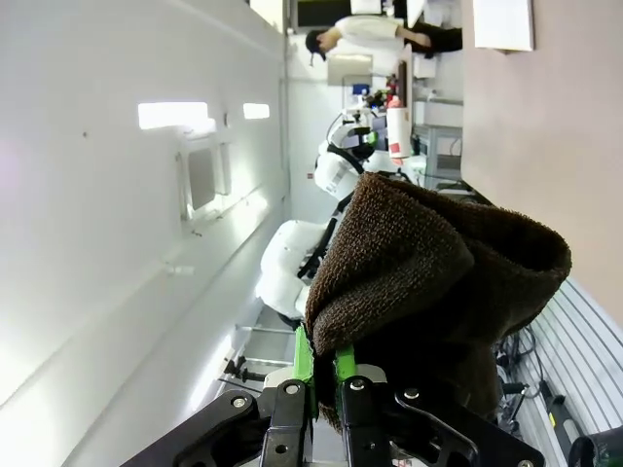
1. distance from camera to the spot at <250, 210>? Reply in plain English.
That's 420 centimetres.
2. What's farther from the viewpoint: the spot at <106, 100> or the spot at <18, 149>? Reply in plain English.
The spot at <106, 100>.
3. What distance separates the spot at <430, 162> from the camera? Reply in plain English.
It's roughly 219 centimetres from the lens.
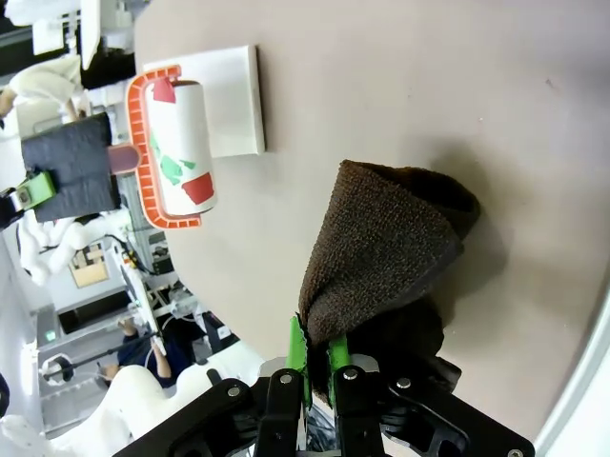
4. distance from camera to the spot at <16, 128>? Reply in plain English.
That's 348 centimetres.
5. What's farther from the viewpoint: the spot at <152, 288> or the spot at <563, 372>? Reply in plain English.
The spot at <152, 288>.
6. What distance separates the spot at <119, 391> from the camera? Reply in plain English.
It's roughly 66 centimetres from the lens.
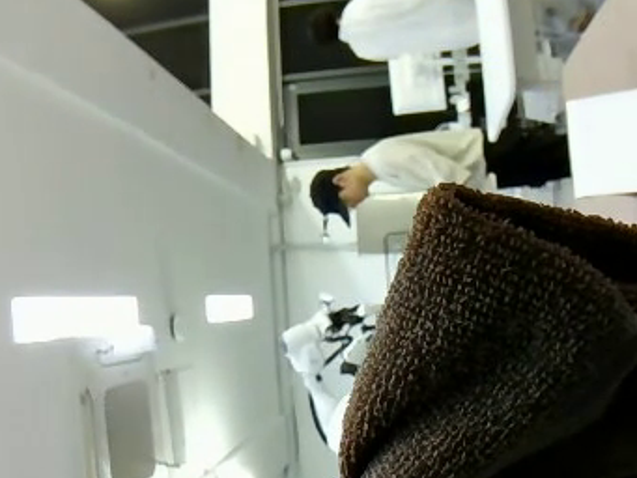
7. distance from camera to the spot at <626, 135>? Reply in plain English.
That's 66 centimetres.
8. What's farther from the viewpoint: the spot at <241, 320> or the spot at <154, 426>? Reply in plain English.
The spot at <241, 320>.
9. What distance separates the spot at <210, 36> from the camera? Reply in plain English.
It's roughly 536 centimetres from the lens.
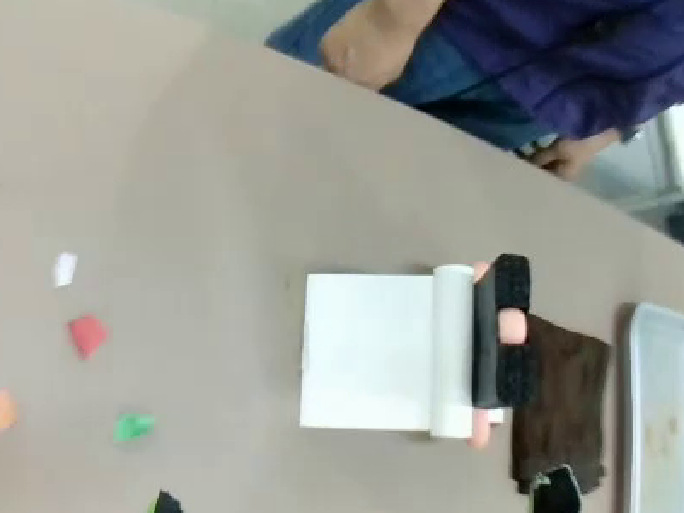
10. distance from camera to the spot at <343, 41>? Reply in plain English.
That's 63 centimetres.
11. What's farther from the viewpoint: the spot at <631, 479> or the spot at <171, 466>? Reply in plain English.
The spot at <631, 479>.
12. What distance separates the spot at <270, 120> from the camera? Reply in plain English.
It's roughly 42 centimetres from the lens.
